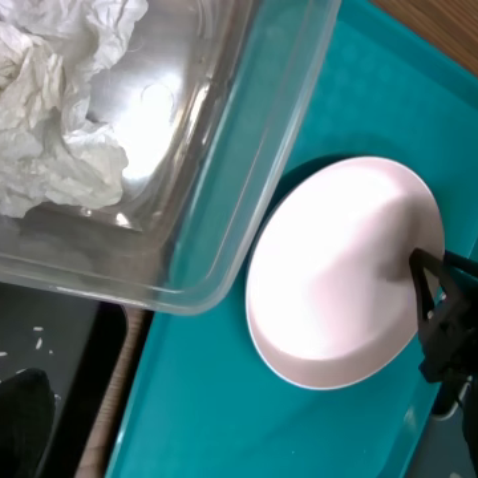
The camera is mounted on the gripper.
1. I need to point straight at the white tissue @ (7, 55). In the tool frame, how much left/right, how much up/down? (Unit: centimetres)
left: 10.3 centimetres and up: 6.3 centimetres
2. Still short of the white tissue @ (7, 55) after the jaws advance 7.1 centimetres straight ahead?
yep
